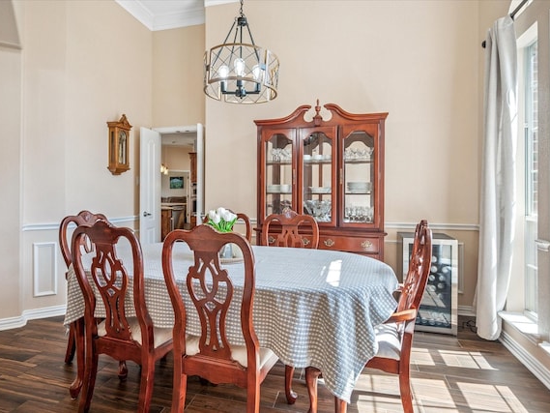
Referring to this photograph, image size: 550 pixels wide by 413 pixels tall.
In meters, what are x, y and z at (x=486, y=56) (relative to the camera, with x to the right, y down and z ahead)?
(1.82, -1.29, 2.91)

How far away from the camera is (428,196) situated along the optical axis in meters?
3.45

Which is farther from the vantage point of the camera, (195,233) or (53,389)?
(53,389)

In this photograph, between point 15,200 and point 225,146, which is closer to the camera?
point 15,200

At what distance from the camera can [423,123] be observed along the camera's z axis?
3446 millimetres

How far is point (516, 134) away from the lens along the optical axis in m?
2.73

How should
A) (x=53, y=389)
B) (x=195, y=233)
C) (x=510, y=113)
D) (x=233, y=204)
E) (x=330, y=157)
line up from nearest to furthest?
(x=195, y=233) < (x=53, y=389) < (x=510, y=113) < (x=330, y=157) < (x=233, y=204)

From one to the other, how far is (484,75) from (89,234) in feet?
10.9

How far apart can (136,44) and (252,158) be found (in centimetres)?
227

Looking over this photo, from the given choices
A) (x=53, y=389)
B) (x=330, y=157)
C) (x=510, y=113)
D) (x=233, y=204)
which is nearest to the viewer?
(x=53, y=389)

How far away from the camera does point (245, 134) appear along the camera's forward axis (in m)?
3.90

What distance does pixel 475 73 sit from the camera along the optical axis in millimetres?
3347

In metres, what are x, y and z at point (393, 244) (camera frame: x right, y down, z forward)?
(1.25, 0.40, 3.53)

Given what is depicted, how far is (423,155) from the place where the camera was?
3.45 meters

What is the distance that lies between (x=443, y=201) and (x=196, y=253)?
2.88 metres

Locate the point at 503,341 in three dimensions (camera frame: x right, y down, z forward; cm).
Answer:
(187, 111, 278)

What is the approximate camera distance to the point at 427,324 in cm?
309

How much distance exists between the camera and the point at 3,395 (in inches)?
77.4

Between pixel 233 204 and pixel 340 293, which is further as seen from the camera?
pixel 233 204

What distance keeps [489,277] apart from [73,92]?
436 cm

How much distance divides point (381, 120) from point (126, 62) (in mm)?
3246

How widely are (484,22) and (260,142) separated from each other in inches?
95.7

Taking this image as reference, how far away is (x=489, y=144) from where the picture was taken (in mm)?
2801
